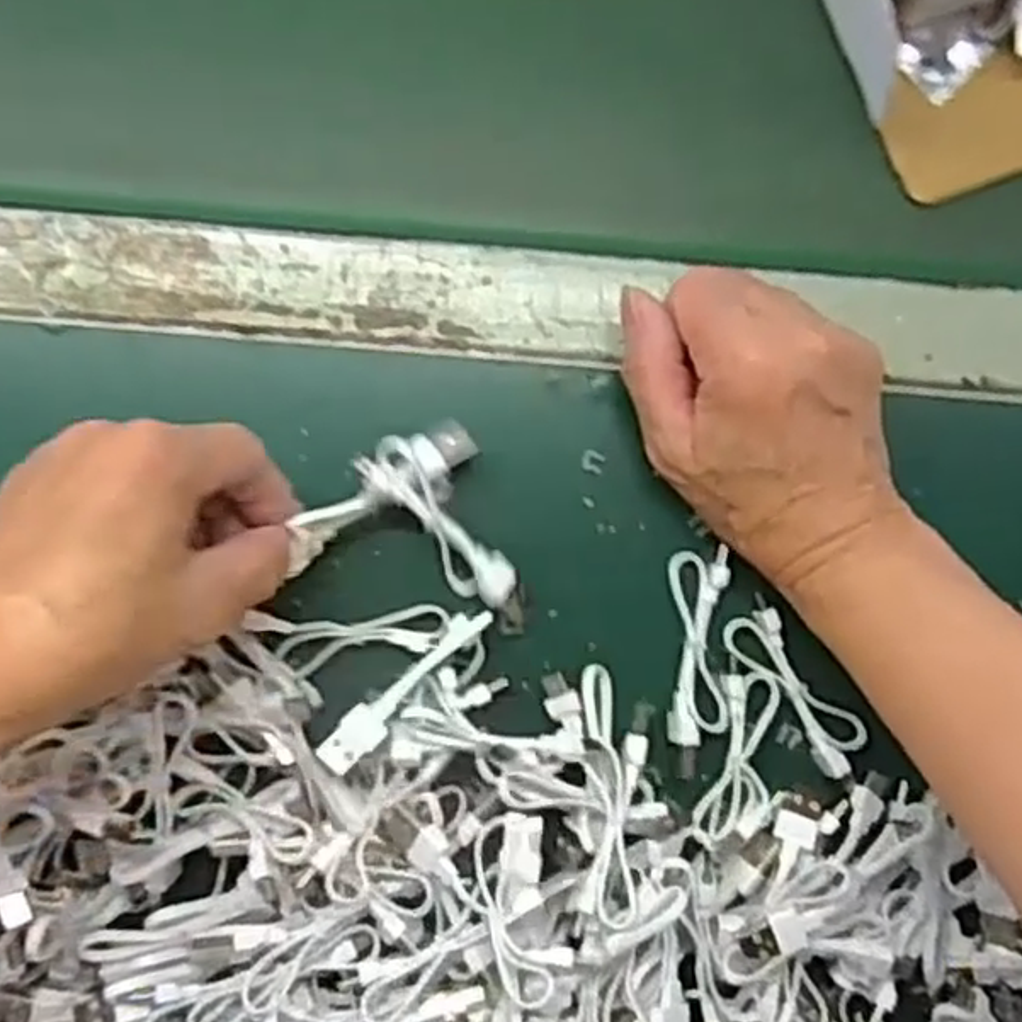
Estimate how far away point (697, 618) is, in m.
0.389
